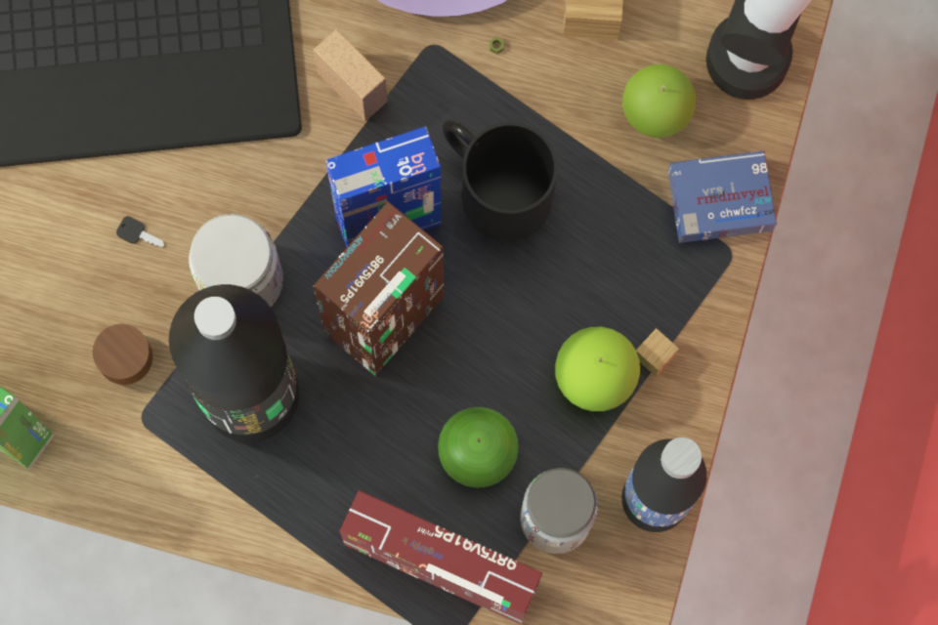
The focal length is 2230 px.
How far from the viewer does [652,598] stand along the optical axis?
1953mm

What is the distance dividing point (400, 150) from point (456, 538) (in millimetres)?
327

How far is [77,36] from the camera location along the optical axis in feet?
6.73

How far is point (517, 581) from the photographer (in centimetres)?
185.8

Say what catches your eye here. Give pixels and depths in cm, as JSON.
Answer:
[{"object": "bottle", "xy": [664, 484], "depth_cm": 179.8}]

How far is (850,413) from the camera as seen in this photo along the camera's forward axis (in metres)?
2.74

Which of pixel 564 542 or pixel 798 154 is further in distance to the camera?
pixel 798 154

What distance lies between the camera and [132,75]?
2.04 meters

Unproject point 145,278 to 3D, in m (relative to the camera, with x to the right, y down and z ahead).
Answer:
(-0.292, -0.030, 2.013)

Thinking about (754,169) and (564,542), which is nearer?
(564,542)

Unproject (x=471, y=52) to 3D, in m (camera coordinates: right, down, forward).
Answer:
(0.002, -0.241, 2.064)

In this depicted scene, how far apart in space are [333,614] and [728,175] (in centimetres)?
91.3

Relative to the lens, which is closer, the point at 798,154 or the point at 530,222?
the point at 530,222

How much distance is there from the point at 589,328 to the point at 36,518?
1.00 m

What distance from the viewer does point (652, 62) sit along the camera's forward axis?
2.06 metres

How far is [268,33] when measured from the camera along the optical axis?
6.739 ft

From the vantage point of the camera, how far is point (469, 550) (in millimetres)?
1863

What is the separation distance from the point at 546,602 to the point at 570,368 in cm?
20.6
